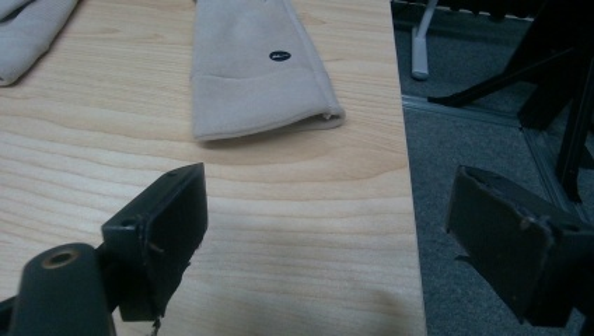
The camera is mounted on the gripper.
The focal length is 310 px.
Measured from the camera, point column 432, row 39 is 159.0 cm away.
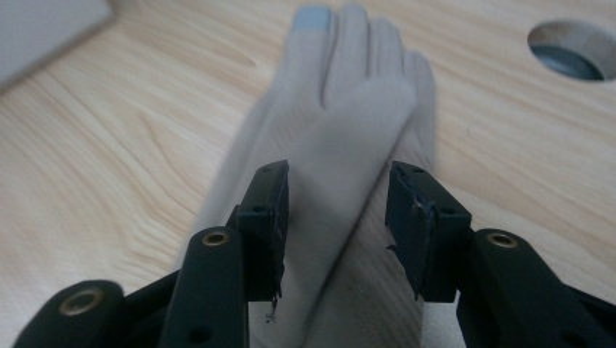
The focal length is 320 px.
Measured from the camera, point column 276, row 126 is 13.4 cm away.
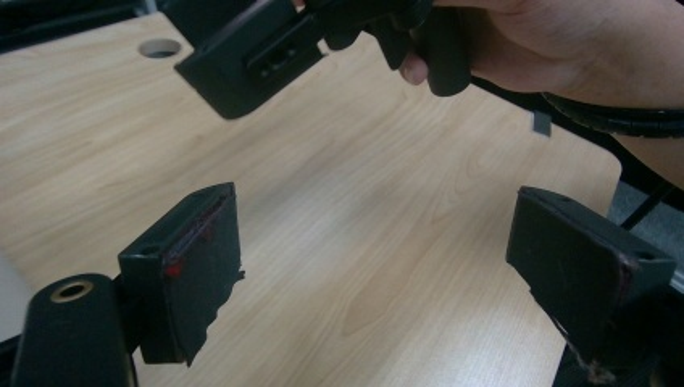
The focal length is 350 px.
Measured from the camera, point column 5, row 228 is 25.3 cm away.
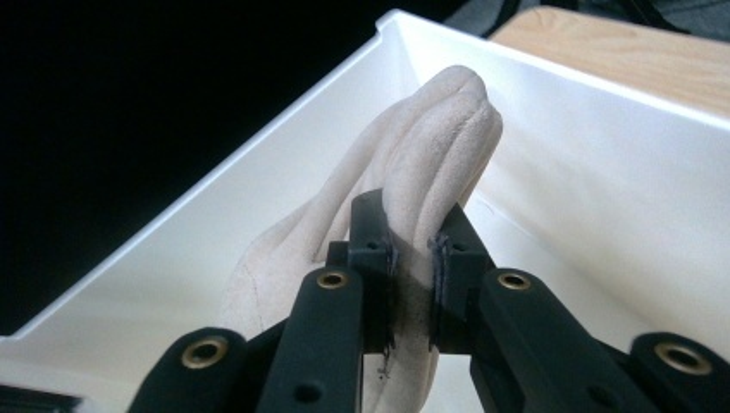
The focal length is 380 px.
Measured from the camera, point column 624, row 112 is 12.6 cm away.
